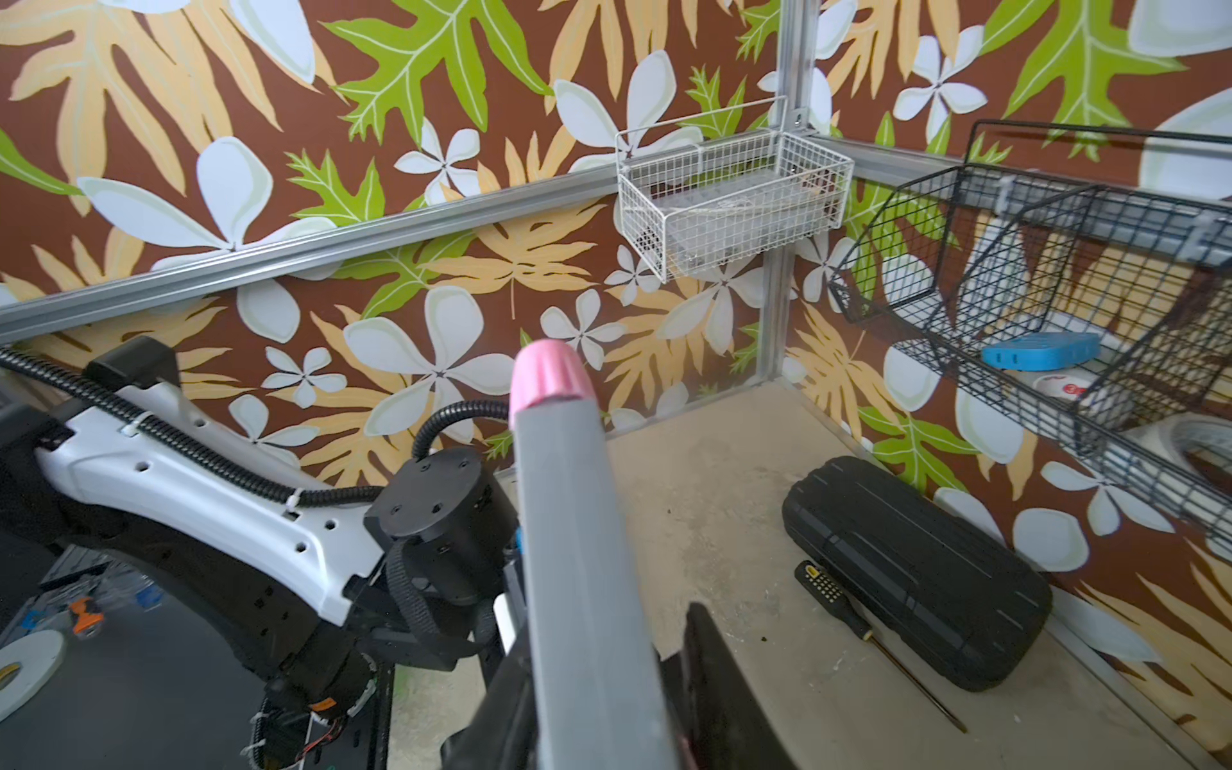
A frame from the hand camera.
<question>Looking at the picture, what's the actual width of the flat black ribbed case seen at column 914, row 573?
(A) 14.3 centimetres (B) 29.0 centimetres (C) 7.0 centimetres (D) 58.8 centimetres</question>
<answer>A</answer>
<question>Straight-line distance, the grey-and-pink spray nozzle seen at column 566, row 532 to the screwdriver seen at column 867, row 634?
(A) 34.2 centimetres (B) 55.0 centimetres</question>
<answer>B</answer>
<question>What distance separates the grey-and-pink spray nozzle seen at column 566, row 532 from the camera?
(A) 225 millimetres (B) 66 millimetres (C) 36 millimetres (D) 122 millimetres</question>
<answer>B</answer>
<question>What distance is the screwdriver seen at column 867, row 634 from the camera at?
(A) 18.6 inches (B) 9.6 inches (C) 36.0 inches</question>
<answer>A</answer>
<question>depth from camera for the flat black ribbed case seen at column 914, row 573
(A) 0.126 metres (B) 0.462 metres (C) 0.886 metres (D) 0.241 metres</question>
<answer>B</answer>
